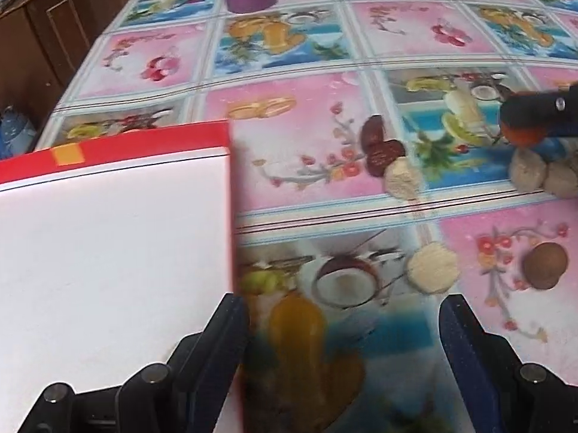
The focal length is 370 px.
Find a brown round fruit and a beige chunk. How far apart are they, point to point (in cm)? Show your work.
Brown round fruit: pixel (542, 267), depth ≈ 19.0 cm
Beige chunk: pixel (432, 270), depth ≈ 19.1 cm
Offset across the image ≈ 6.8 cm
Depth offset = 19.1 - 19.0 = 0.1 cm
Distance = √(offset across the image² + depth offset²) = √(6.8² + 0.1²) = 6.8 cm
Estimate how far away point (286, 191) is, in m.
0.224
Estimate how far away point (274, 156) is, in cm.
24.1
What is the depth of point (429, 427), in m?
0.143
